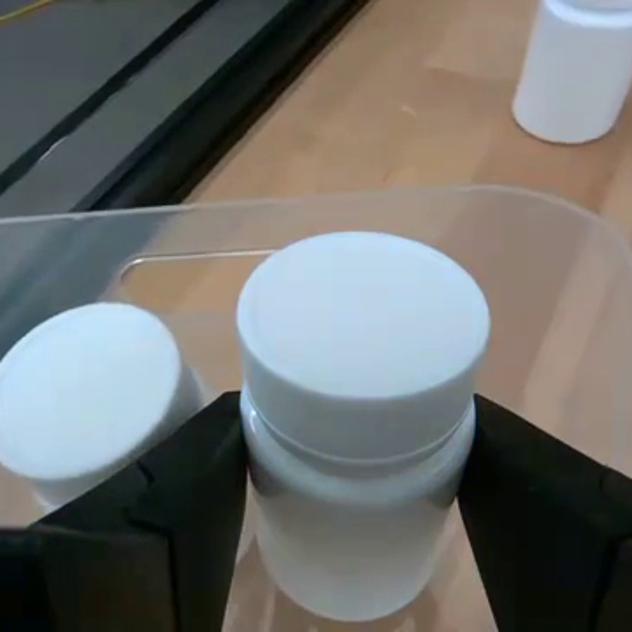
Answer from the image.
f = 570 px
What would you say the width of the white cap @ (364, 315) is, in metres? Looks like 0.032 m.
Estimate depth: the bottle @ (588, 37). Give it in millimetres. Around 191 mm.
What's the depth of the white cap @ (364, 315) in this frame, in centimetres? 7.9 cm from the camera.
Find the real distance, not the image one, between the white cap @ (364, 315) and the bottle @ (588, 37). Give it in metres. Approximately 0.174 m.
